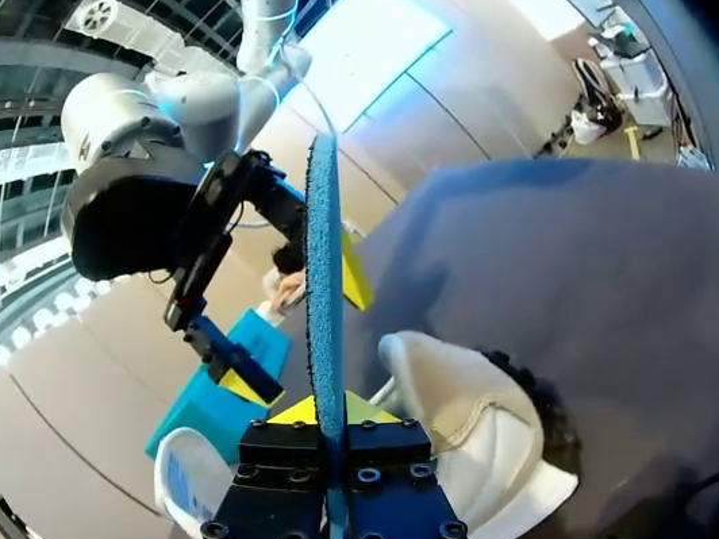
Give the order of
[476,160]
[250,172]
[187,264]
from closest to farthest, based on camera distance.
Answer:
[250,172] → [187,264] → [476,160]

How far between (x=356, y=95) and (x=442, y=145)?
2.390 feet

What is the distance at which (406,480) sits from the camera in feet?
0.19

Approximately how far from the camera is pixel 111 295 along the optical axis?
1675 mm

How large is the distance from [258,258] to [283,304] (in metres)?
1.07

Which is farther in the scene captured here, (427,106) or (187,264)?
(427,106)

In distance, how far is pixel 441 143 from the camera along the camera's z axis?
1.89 m

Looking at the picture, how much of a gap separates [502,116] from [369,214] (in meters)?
1.35

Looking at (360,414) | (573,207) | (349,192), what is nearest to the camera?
(360,414)

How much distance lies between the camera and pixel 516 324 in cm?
20.8

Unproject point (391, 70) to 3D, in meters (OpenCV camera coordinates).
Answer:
(0.218, -1.211, 1.431)

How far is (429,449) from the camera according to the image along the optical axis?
0.07 meters

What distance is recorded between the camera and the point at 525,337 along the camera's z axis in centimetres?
19.2

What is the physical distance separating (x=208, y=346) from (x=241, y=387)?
0.03 m

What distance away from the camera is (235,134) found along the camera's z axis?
29.7cm

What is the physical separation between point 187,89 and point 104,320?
2.22m

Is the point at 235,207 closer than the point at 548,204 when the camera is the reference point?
Yes

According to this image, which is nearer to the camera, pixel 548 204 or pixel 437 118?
pixel 548 204

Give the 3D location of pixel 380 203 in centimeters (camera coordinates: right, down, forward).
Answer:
(17.0, -52.5, 222.7)

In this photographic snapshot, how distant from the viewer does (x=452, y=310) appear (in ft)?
0.98

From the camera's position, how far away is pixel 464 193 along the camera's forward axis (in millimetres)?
519

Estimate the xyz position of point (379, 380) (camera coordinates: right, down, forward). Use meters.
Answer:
(0.023, 0.124, 0.303)

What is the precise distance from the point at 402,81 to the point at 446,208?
163.3cm
